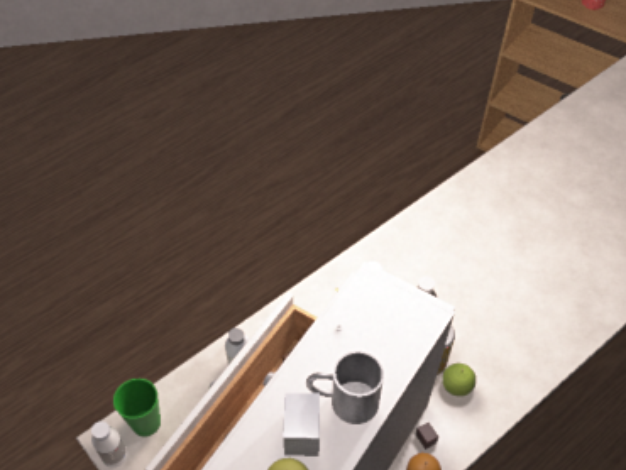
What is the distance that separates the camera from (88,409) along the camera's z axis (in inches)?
90.80

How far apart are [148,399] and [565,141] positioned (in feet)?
3.794

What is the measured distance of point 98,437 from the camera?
1.247 m

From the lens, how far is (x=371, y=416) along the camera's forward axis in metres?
1.033

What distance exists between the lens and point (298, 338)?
1.469m

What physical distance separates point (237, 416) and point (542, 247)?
75.5 centimetres

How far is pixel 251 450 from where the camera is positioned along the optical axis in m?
1.011

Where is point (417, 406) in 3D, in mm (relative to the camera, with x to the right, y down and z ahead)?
(177, 293, 1275)

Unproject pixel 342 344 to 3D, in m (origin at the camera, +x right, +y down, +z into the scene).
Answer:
(0.044, 0.163, 1.117)

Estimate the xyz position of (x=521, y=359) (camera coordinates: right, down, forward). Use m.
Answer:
(0.408, 0.244, 1.472)

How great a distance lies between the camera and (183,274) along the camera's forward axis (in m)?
2.631

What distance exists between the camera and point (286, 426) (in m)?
0.968

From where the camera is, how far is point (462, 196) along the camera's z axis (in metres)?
1.735

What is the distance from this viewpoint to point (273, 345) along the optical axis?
138.1cm
